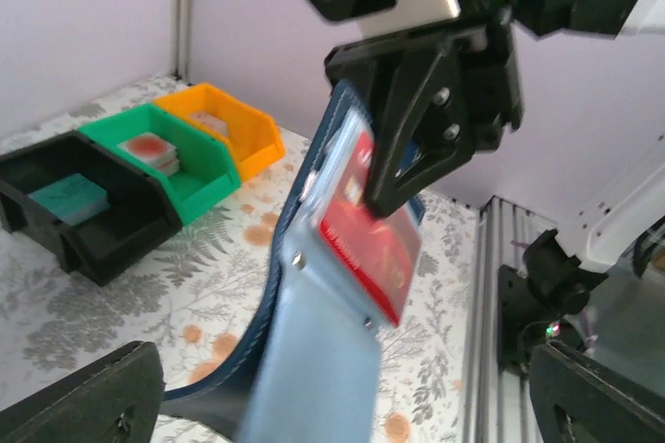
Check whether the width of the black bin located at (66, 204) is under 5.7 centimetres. no
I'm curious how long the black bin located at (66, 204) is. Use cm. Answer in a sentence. That's around 18.7 centimetres.
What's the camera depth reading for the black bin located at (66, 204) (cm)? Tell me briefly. Somewhere near 48.6 centimetres.
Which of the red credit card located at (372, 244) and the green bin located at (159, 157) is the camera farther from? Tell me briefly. Farther: the green bin
